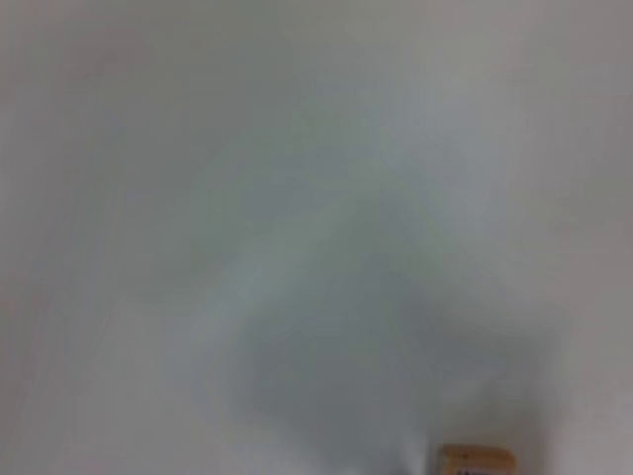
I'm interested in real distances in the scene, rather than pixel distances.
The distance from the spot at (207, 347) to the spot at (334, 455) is five centimetres.
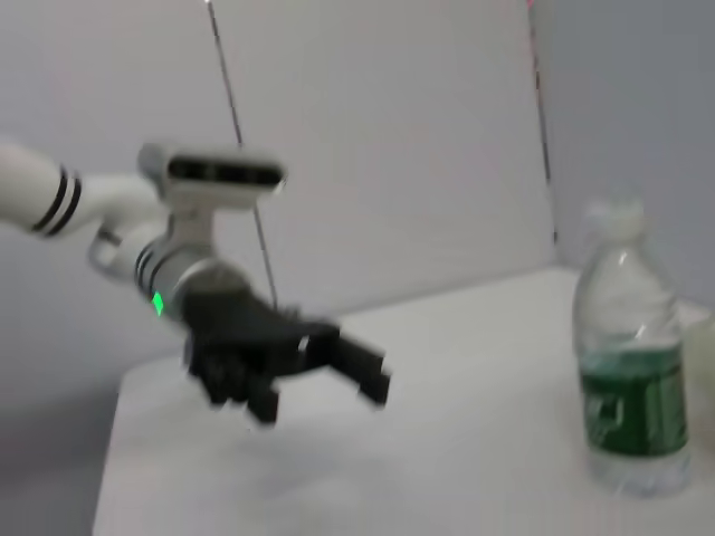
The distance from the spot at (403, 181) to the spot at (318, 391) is thirty-four centimetres.
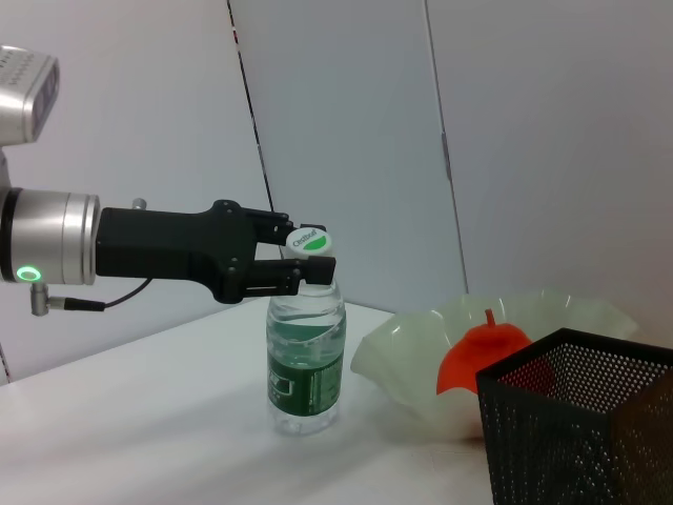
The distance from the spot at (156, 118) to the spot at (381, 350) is fifty centimetres.
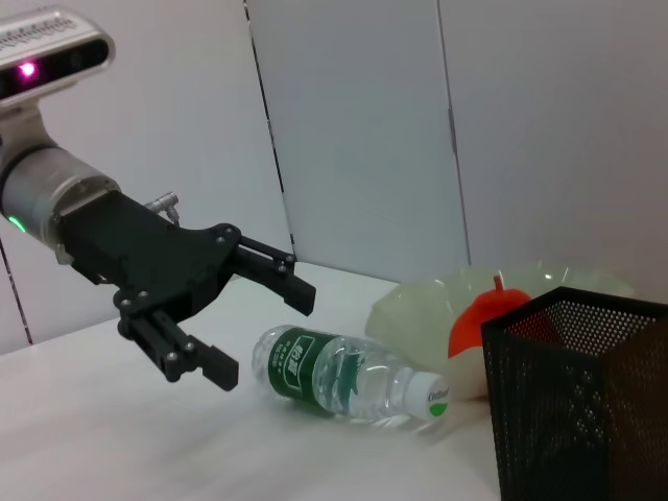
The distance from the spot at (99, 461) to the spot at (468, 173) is forty-three centimetres.
